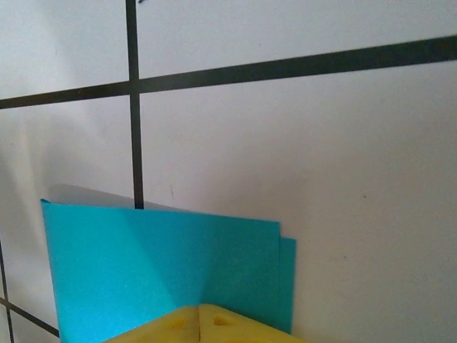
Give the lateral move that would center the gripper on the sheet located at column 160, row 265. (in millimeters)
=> Just about 12 millimeters to the left.
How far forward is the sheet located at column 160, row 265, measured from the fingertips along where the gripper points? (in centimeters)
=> About 1.3 centimeters, forward only.
